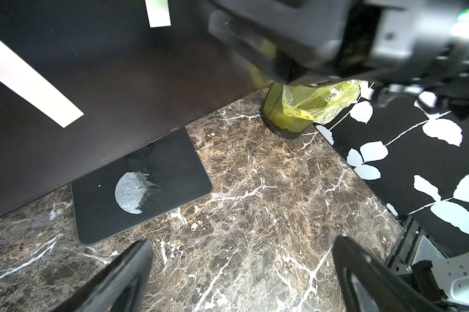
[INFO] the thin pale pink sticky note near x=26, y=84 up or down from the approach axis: Up.
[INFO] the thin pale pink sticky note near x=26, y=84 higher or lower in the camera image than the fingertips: Higher.
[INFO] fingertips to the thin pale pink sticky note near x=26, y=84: 18 centimetres.
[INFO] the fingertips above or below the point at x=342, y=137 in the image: Below.
